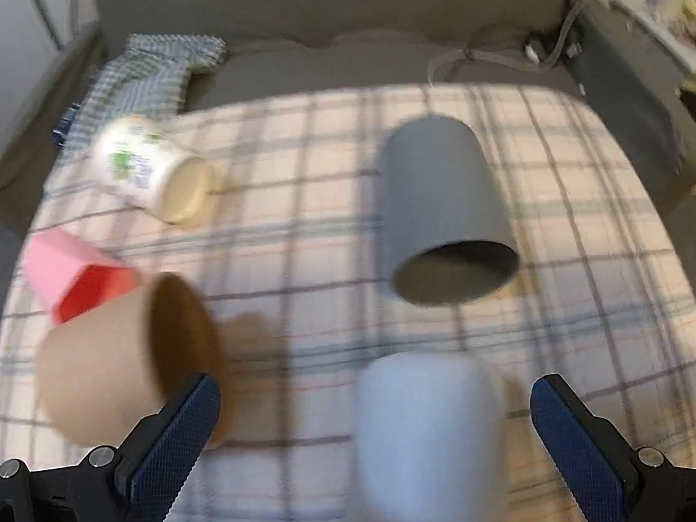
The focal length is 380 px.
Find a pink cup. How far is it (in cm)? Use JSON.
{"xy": [67, 273], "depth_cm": 17.2}
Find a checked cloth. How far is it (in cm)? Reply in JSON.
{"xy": [599, 307], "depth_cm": 22.1}
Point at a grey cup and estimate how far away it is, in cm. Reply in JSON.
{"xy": [448, 239], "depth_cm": 17.0}
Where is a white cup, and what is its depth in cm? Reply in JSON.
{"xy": [135, 162], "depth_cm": 22.0}
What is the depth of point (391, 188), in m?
0.209
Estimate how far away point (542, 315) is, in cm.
22.0
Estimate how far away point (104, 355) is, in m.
0.129
